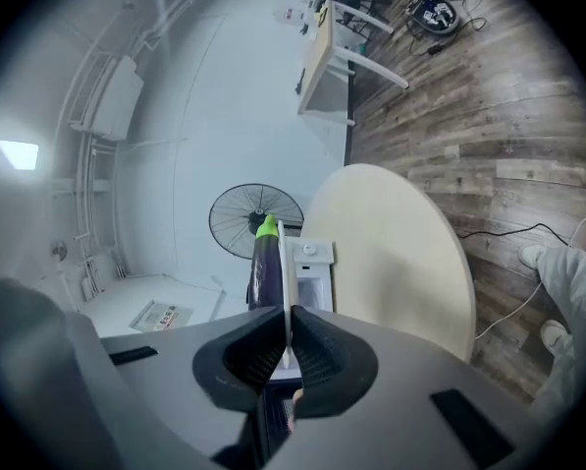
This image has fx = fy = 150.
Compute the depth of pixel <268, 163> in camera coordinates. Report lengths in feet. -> 5.2
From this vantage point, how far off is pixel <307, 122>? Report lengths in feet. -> 5.1
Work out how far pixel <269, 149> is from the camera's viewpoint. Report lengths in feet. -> 5.1
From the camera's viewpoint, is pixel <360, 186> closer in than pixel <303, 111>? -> Yep.
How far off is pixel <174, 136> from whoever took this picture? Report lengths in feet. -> 4.2
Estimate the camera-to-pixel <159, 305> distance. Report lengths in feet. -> 3.9
